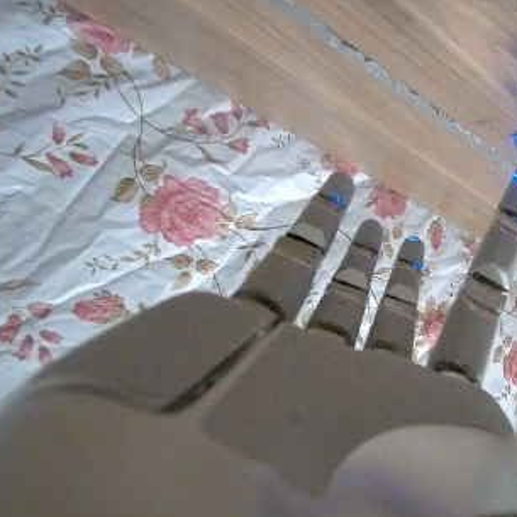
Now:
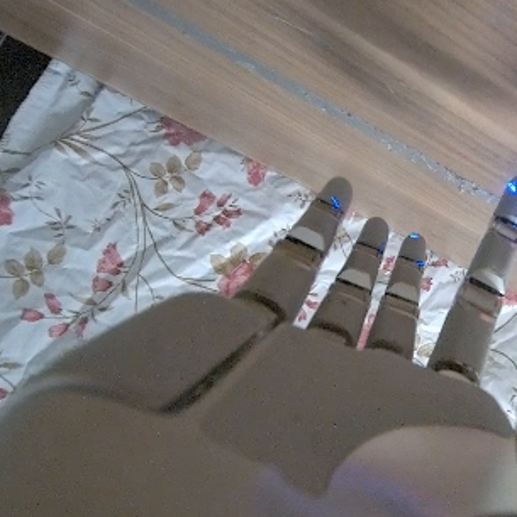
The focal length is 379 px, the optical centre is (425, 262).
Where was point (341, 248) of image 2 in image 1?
[118, 89]
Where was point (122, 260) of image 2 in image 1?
out of view
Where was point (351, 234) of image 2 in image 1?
[132, 73]
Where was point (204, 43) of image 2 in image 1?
out of view
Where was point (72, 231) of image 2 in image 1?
out of view
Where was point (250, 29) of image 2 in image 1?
out of view
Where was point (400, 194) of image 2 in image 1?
out of view
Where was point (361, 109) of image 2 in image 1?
out of view
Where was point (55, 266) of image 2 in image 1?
out of view
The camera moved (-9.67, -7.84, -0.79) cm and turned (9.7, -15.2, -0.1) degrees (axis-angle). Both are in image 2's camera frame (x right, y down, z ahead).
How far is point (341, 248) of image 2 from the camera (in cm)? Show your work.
Match in image 1: (118, 89)
Lens distortion: small, but non-square pixels can throw off triangulation
Depth ≈ 51.6 cm
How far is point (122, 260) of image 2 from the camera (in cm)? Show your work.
Match in image 1: out of view, so can't triangulate
Depth ≈ 45.4 cm
